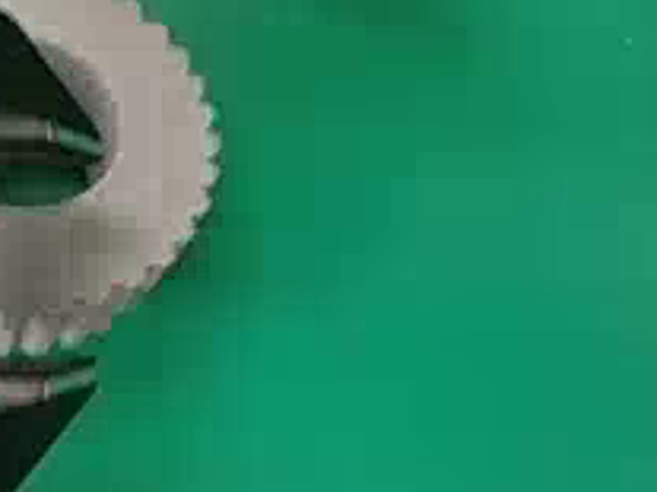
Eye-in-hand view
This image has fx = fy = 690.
How far from the camera would you say the spot at x=452, y=296 is?
From the lens, the spot at x=452, y=296 is about 0.313 m away.
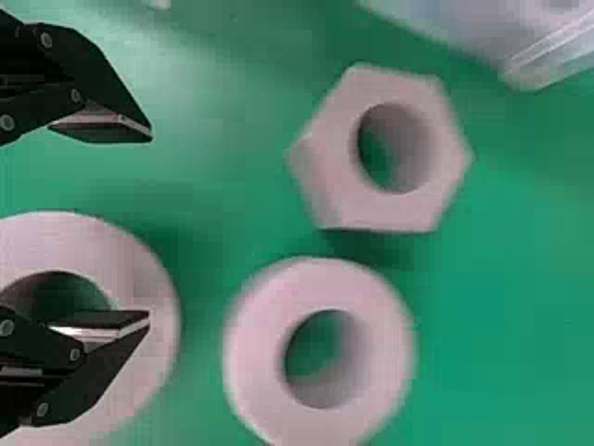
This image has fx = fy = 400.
How far from the camera would you say the hexagonal nut seen at x=325, y=186 is?
From the lens, the hexagonal nut seen at x=325, y=186 is about 0.207 m away.
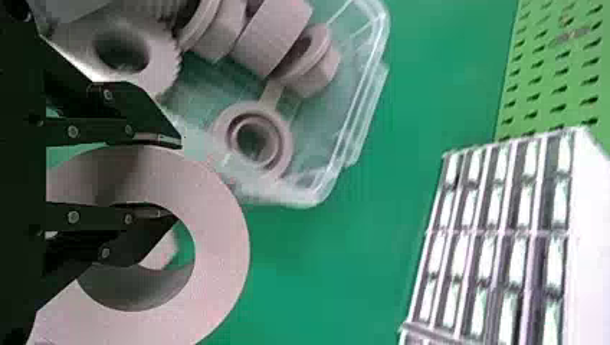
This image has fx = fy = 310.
How far from the camera would you say the spot at x=498, y=308 is?
From the lens, the spot at x=498, y=308 is about 0.403 m away.
